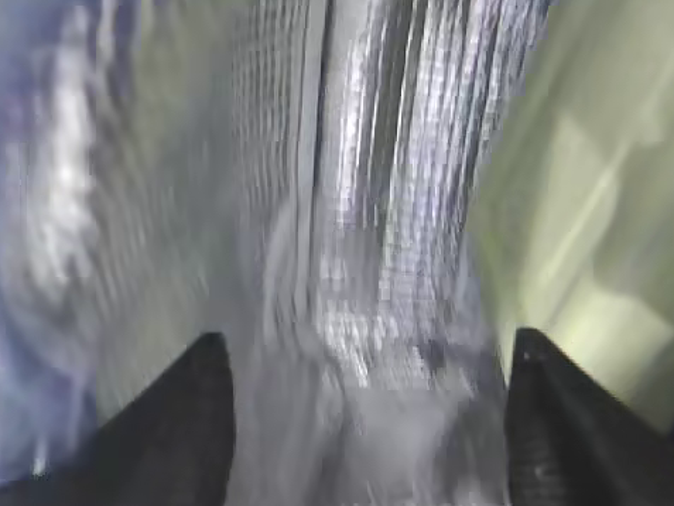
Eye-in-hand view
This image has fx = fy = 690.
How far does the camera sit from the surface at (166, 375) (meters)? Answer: 0.100
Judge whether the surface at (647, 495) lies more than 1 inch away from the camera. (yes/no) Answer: yes
